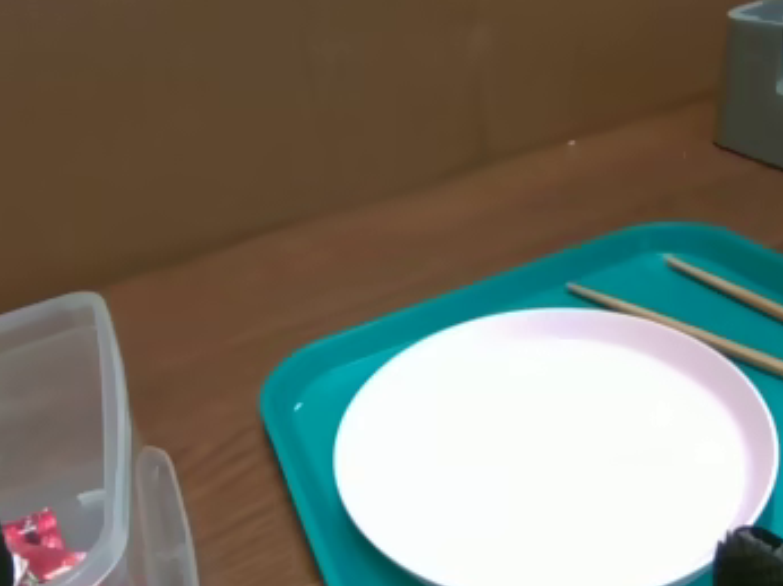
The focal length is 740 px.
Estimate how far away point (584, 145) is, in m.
0.661
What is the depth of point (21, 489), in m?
0.366
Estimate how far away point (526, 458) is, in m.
0.332
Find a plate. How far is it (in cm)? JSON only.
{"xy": [557, 437], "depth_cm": 34.0}
